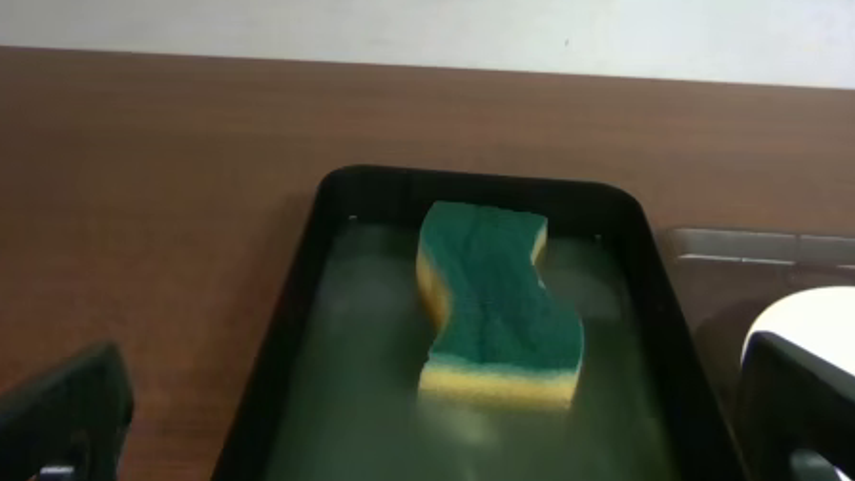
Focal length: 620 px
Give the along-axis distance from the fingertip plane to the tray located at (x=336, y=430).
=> 0.112 meters along the approach axis.
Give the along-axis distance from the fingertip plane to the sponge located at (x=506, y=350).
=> 0.139 meters along the approach axis.
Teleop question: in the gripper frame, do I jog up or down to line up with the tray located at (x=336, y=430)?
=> To aim directly at the tray located at (x=336, y=430), the end effector must shift, in its own frame, down.
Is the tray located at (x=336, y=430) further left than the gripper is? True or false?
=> True
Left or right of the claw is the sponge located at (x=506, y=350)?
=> Right for the sponge located at (x=506, y=350).
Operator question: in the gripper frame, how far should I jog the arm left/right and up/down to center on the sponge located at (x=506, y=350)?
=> You'd move 0.031 meters to the right and 0.129 meters down.
